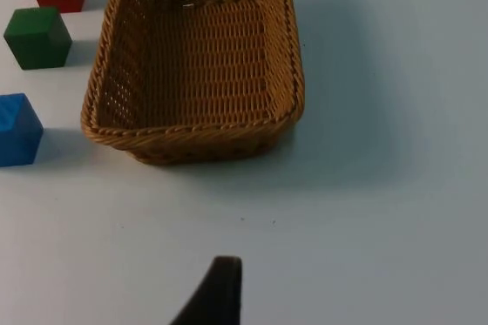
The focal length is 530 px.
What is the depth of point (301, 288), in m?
0.418
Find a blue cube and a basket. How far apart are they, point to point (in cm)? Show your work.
Blue cube: pixel (10, 129), depth: about 48.6 cm
Basket: pixel (198, 50), depth: about 61.4 cm
Gap across the image: about 18.2 cm
Depth gap = 61.4 - 48.6 = 12.8 cm
Distance = sqrt(gap across the image^2 + depth gap^2) = sqrt(18.2^2 + 12.8^2) = 22.3 cm
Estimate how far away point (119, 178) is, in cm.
50.5
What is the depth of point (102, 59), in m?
0.519
